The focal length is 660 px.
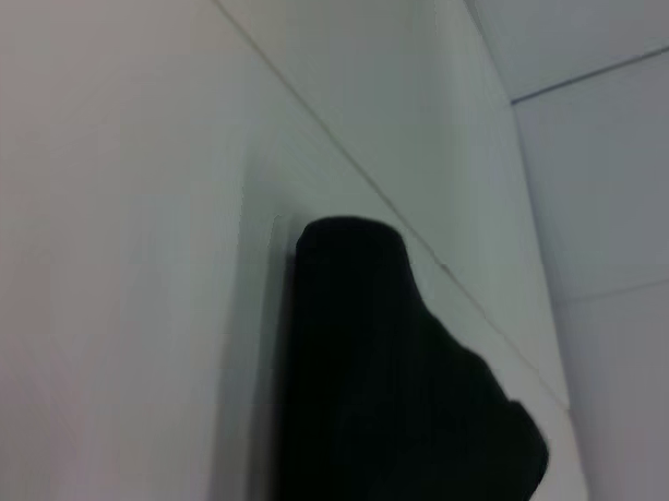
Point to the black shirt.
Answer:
(395, 390)

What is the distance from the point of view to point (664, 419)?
87.7 centimetres

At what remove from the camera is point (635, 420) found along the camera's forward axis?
35.21 inches

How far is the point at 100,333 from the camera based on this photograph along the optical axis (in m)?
0.204

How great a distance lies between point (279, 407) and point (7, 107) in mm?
157

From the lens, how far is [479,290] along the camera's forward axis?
649 mm

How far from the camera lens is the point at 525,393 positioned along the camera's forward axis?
70.5 centimetres

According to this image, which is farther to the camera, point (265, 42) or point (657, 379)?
point (657, 379)

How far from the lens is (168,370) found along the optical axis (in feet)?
0.743

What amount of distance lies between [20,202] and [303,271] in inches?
5.94

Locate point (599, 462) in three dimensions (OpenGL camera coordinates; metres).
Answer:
(0.350, -0.281, -0.895)

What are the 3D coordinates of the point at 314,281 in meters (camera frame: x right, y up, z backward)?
(-0.009, -0.014, -0.313)

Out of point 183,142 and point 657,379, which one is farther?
point 657,379

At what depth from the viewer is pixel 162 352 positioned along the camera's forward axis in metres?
0.226

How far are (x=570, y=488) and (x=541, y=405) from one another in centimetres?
10.6

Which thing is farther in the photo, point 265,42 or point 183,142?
point 265,42

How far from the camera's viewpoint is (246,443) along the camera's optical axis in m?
0.255

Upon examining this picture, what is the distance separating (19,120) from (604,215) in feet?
3.150
